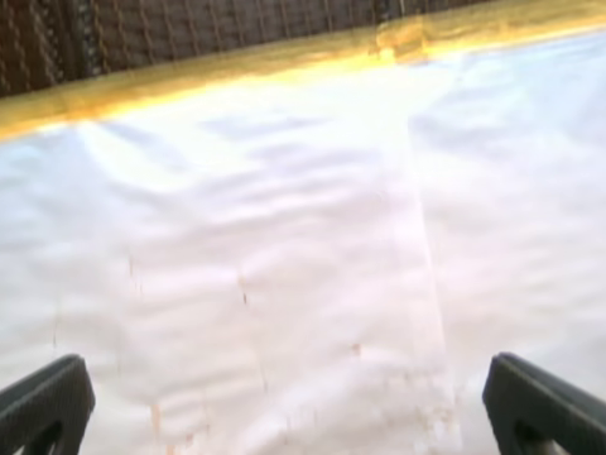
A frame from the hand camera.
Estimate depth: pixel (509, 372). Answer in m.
Estimated at 0.084m.
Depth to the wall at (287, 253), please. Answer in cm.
It's roughly 64.3cm from the lens.
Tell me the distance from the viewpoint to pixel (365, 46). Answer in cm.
It's 64.6cm away.
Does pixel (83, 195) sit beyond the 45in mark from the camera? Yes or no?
no
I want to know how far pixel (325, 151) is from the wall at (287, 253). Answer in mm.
Looks like 171mm.
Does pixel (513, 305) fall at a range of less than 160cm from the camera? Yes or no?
yes
